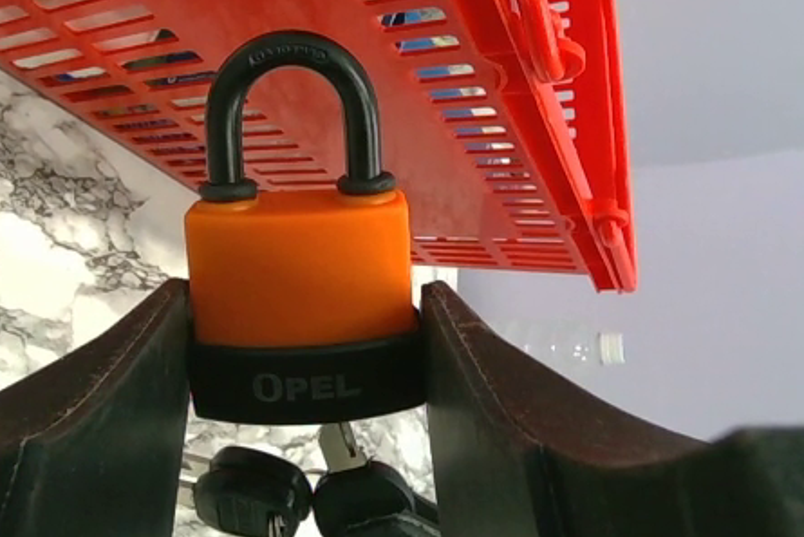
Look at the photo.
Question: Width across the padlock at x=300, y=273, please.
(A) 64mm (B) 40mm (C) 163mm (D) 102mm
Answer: B

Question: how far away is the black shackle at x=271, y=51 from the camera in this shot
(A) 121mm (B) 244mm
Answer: A

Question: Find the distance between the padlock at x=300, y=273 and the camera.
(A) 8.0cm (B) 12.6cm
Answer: B

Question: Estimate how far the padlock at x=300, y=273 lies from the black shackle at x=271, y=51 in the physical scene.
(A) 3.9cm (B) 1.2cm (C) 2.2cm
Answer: A

